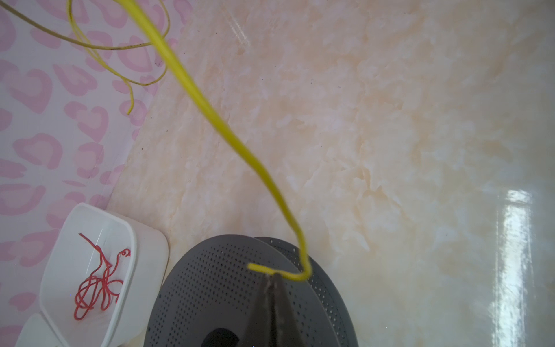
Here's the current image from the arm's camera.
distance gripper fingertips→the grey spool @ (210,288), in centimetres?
11.3

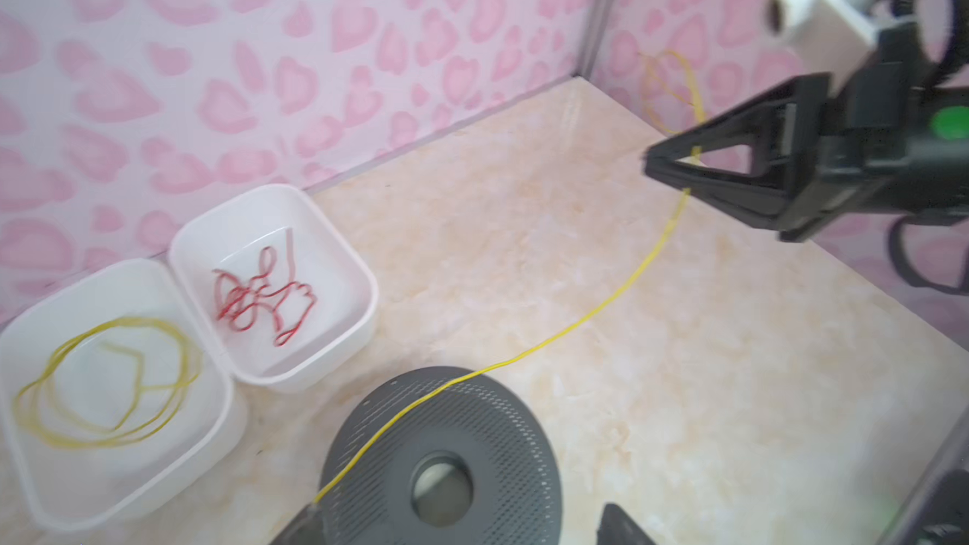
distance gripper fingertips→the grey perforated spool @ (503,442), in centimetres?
23.4

